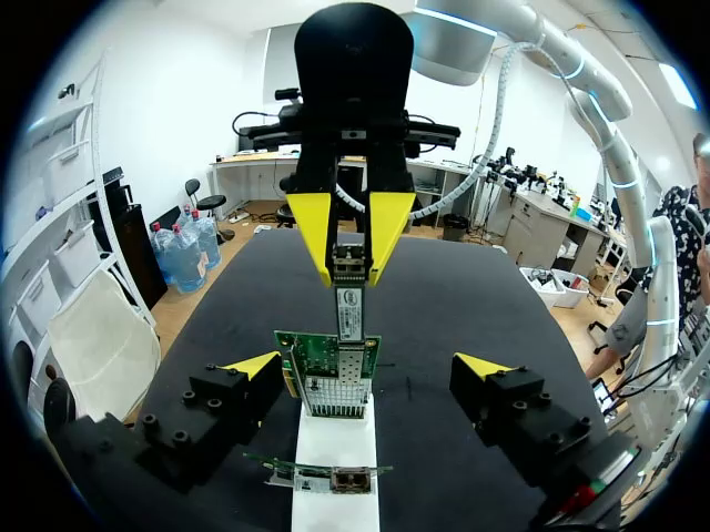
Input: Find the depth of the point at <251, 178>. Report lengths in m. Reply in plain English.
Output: Estimated at 2.79 m.
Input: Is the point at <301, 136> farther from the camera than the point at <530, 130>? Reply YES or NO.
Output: NO
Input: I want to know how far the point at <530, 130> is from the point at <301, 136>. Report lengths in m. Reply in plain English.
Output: Approximately 3.33 m.
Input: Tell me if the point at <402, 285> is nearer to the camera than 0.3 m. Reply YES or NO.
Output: NO
